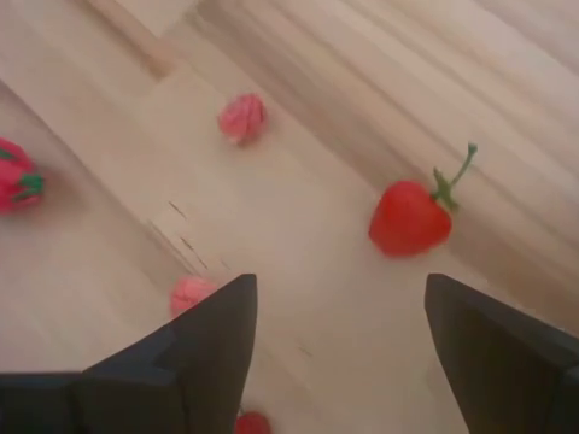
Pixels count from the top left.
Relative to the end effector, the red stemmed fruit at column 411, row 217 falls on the right.
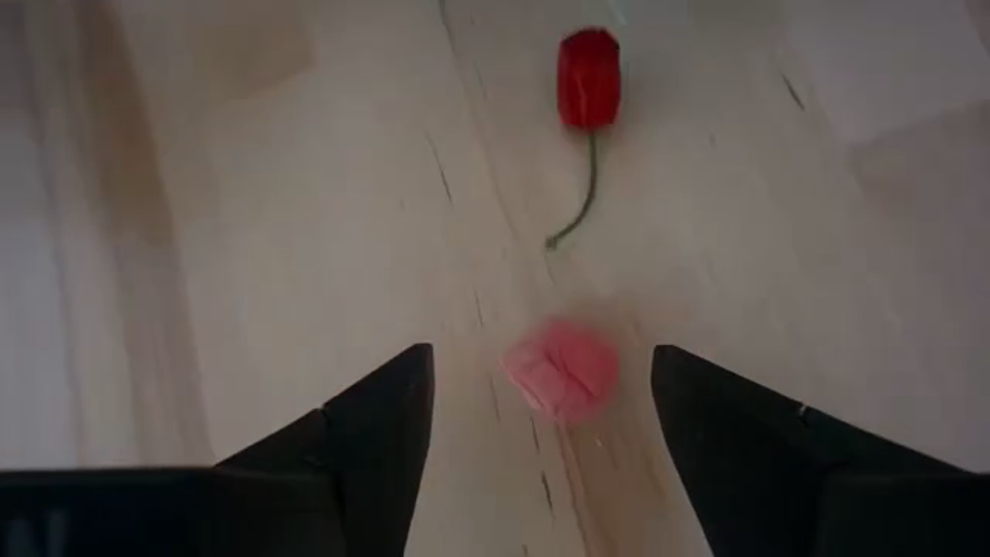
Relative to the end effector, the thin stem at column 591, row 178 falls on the right.
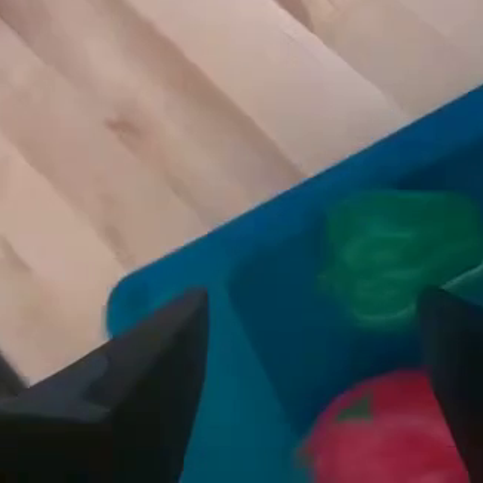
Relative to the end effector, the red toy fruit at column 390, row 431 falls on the right.
